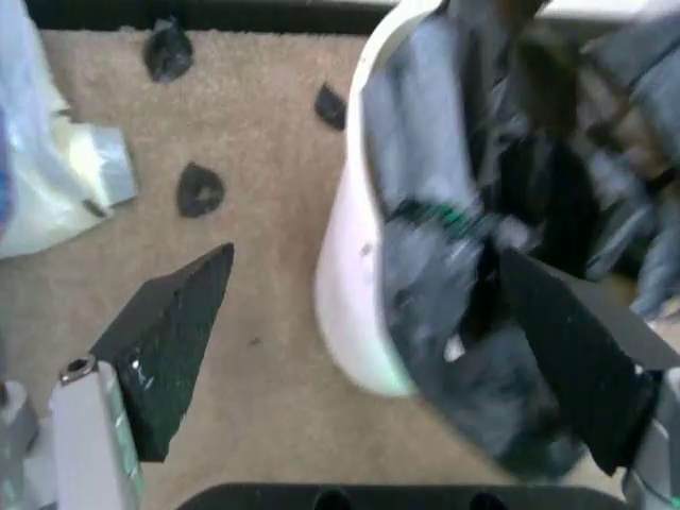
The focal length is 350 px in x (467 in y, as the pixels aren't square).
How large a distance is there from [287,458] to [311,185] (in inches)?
10.99

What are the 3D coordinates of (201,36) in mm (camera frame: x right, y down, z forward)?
(-210, -255, 530)

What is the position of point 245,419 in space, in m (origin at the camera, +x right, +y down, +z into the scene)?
(-0.108, 0.143, 0.405)

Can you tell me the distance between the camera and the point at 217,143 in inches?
19.32

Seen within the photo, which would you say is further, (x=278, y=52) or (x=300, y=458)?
(x=278, y=52)

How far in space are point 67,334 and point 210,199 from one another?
198 mm

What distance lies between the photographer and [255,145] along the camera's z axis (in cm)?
50.6

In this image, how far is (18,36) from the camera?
14.18 inches

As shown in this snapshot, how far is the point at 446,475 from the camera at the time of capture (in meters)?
0.443

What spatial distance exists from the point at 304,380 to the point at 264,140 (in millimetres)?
266

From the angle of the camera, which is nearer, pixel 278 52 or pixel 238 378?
pixel 238 378

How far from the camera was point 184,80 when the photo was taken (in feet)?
1.653

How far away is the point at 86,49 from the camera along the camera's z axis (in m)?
0.480

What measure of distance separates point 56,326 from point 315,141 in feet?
1.215

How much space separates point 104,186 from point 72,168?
0.036 m

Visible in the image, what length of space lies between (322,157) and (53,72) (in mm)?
372

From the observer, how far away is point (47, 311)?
38.5 cm

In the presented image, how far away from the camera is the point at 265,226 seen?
47.7cm

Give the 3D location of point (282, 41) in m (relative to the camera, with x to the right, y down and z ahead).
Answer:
(-0.091, -0.266, 0.567)

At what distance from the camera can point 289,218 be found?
1.604 feet
